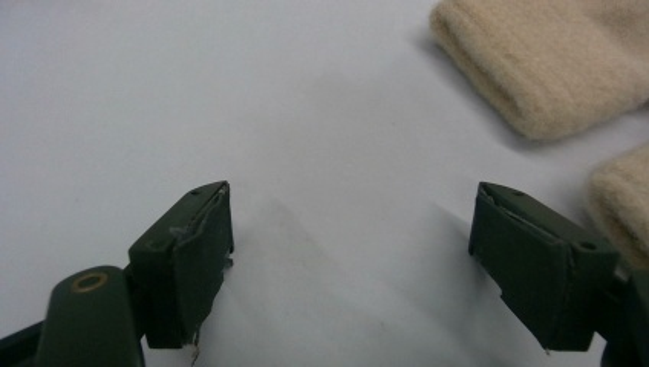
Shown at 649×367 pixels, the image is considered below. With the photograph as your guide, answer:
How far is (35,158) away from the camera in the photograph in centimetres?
12.2

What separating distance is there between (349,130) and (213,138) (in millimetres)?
52

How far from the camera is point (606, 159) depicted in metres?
0.123

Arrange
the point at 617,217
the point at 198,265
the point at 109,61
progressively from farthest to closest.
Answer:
the point at 109,61 > the point at 617,217 > the point at 198,265

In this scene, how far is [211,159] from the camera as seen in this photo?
122 millimetres

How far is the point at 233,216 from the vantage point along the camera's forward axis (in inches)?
4.37

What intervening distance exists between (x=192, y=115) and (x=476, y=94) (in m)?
0.116

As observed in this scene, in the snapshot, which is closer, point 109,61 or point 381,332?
point 381,332

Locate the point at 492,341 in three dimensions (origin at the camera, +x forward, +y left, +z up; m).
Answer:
(0.093, -0.047, -0.045)

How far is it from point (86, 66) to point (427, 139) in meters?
0.149

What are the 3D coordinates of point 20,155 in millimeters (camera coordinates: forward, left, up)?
(122, 112, 10)

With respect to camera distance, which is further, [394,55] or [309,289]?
[394,55]

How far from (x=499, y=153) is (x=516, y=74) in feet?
0.095

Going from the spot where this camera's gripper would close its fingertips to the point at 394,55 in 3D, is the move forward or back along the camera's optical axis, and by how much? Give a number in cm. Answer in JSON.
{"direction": "forward", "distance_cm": 3.7}

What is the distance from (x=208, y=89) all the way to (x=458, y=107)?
103 millimetres

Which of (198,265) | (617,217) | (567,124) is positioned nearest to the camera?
(198,265)

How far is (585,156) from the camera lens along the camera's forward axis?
12.4cm

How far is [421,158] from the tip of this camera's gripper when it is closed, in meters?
0.033

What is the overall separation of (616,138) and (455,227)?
0.079 m

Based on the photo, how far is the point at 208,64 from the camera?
0.145 m

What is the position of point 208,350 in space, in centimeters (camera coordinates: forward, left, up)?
(9.1, 3.2, -4.6)

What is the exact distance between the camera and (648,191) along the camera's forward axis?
0.090 metres

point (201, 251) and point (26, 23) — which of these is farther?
point (26, 23)

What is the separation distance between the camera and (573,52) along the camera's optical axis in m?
0.123

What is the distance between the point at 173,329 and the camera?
0.064m

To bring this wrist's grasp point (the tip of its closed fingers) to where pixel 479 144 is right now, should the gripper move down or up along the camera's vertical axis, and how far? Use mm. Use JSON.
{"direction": "up", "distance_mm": 21}

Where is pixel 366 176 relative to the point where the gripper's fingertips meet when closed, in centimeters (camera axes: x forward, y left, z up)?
(0.6, -0.6, 0.9)
